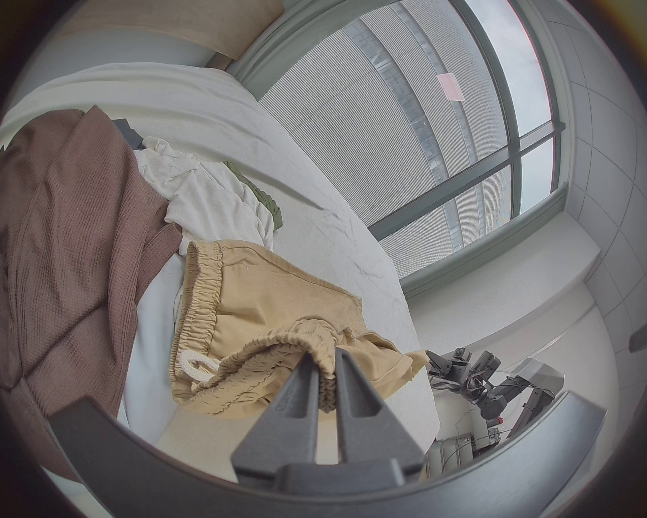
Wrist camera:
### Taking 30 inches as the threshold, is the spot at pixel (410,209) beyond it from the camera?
Yes

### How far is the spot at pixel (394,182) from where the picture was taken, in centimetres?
Looking through the camera, the spot at pixel (394,182) is about 126.3 centimetres away.

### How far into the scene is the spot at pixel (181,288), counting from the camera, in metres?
The distance between the lens and the spot at pixel (181,288) is 0.141 metres.

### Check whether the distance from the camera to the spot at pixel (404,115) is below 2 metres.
Yes

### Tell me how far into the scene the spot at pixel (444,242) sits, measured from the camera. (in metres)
From the viewpoint of this photo, the spot at pixel (444,242) is 1.624 metres away.

